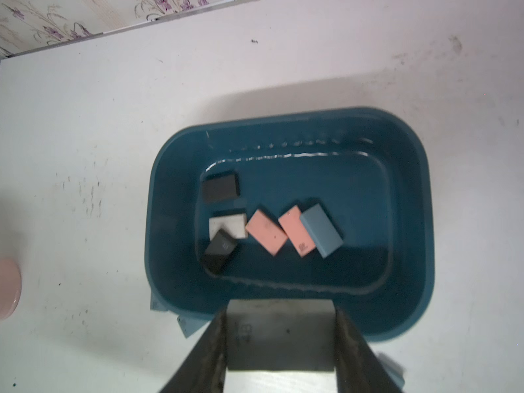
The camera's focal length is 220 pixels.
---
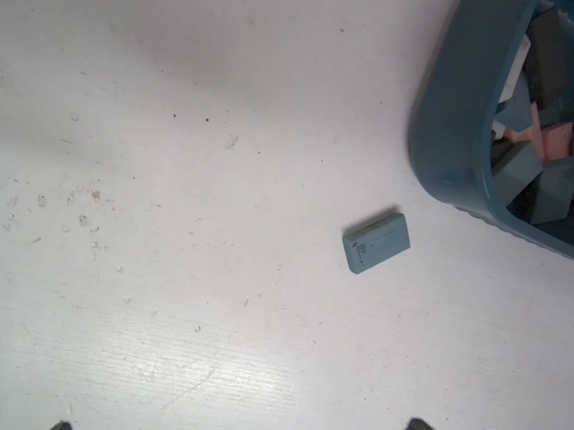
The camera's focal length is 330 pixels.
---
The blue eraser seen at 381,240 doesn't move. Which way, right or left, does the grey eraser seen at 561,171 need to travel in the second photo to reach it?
left

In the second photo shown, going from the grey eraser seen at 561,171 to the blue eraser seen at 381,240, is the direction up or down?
down

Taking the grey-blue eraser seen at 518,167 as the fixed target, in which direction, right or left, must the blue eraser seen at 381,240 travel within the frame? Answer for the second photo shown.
right

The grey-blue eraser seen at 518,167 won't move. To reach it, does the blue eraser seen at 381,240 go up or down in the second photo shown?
up

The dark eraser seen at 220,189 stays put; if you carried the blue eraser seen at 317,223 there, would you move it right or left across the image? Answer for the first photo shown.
left

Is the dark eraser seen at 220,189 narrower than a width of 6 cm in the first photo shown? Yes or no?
yes

